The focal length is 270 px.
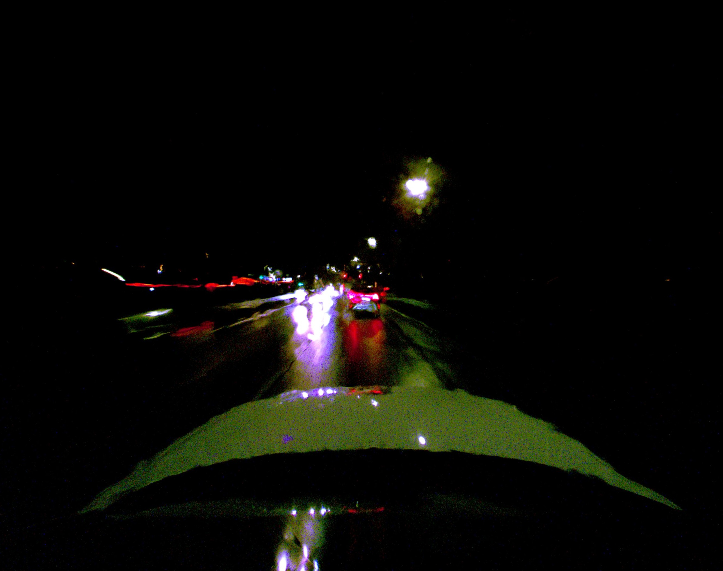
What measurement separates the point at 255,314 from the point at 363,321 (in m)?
5.59

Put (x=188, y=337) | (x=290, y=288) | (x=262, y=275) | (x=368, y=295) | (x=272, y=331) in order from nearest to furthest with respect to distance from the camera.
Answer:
(x=188, y=337)
(x=272, y=331)
(x=368, y=295)
(x=262, y=275)
(x=290, y=288)

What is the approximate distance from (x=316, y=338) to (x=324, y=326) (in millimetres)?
2302

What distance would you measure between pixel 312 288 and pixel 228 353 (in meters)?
15.4

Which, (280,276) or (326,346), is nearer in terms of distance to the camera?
(326,346)

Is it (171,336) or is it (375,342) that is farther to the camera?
(375,342)

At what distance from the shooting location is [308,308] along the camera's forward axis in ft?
70.0

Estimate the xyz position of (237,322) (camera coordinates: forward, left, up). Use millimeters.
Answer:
(11577, 5533, -1614)

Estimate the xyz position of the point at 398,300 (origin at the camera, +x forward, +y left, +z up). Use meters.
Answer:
(25.37, -3.02, -1.57)

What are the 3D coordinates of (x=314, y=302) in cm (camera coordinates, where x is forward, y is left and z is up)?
(2142, 414, -149)

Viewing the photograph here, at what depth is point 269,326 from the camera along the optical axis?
10.1 meters

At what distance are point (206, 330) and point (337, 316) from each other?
8522 mm

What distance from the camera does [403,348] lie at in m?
6.47

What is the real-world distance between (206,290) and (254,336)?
1232 centimetres

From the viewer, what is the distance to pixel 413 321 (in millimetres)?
10945

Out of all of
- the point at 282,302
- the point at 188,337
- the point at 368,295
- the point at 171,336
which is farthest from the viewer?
the point at 282,302

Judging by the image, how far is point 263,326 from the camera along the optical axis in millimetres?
10246

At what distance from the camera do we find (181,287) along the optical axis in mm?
16526

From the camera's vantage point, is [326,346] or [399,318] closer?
[326,346]

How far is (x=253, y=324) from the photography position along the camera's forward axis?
1107 centimetres

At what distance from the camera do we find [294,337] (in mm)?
8104

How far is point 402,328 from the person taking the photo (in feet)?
31.2

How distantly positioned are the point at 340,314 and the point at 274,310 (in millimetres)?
6451
